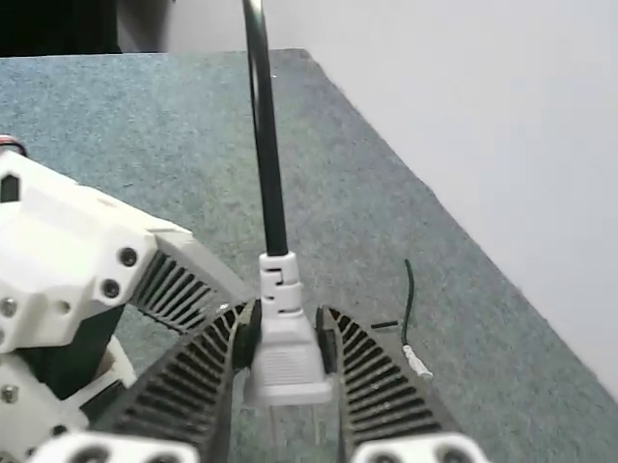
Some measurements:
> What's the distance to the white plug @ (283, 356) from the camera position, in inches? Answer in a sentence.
Along the camera's viewing axis, the white plug @ (283, 356) is 4.7 in out.
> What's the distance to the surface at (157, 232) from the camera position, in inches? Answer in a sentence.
From the viewpoint of this photo, the surface at (157, 232) is 5.0 in away.
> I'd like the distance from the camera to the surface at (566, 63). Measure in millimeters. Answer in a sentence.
The z-distance from the camera to the surface at (566, 63) is 474 mm.
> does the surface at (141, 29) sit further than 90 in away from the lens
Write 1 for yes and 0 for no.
0
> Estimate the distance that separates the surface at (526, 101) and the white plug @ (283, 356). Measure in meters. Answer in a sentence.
The segment joining the surface at (526, 101) and the white plug @ (283, 356) has a length of 0.507 m.
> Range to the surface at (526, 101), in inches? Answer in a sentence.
The camera is separated from the surface at (526, 101) by 20.3 in.
